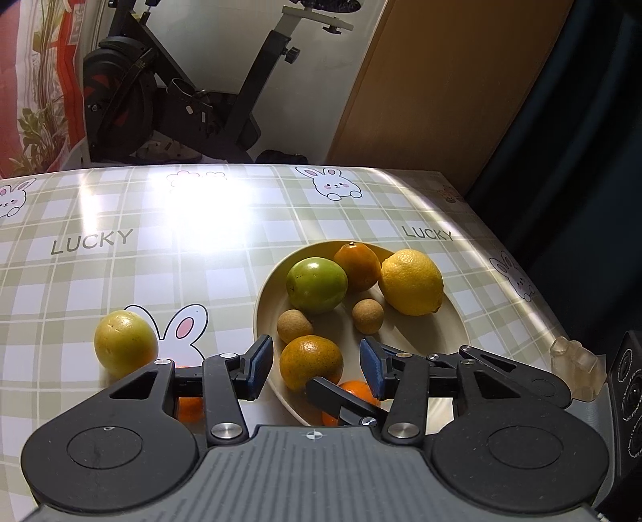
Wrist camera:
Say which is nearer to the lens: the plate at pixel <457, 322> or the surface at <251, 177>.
The plate at pixel <457, 322>
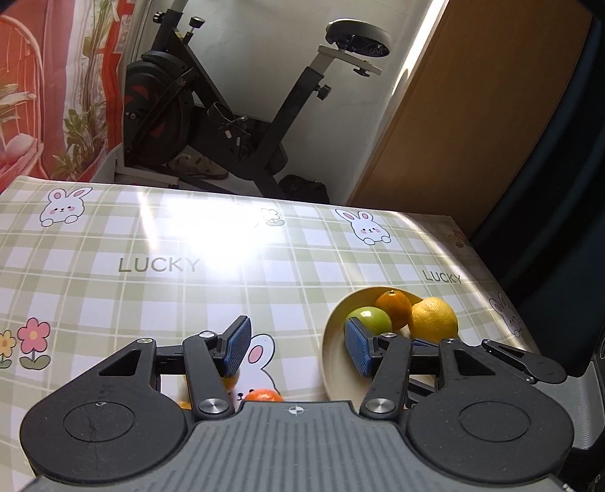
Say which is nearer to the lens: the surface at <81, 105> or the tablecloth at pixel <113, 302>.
The tablecloth at pixel <113, 302>
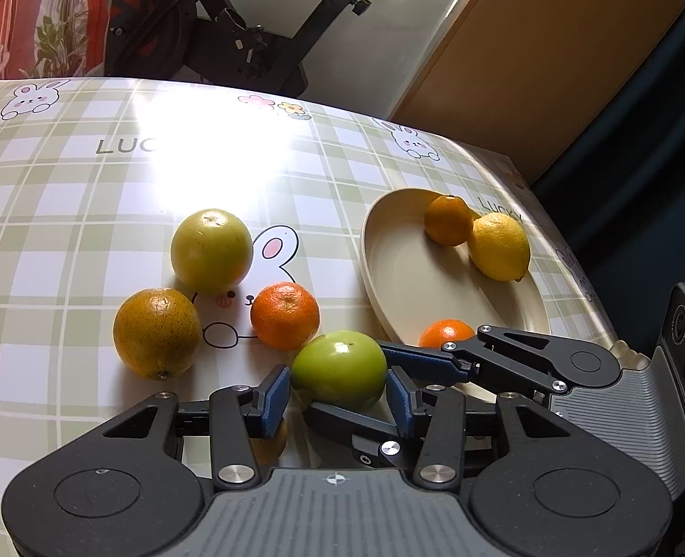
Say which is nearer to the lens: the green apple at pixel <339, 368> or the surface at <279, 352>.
The green apple at pixel <339, 368>
